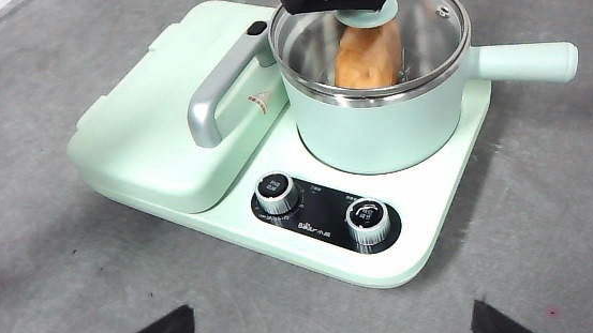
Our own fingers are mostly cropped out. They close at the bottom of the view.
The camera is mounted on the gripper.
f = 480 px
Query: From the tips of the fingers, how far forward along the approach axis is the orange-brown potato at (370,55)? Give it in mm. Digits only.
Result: 296
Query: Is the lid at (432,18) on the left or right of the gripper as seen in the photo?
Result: right
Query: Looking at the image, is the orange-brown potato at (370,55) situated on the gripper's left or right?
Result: right
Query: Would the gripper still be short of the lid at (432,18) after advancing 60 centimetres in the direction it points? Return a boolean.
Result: false
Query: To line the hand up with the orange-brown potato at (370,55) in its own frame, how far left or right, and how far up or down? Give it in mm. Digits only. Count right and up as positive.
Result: [30, 44]
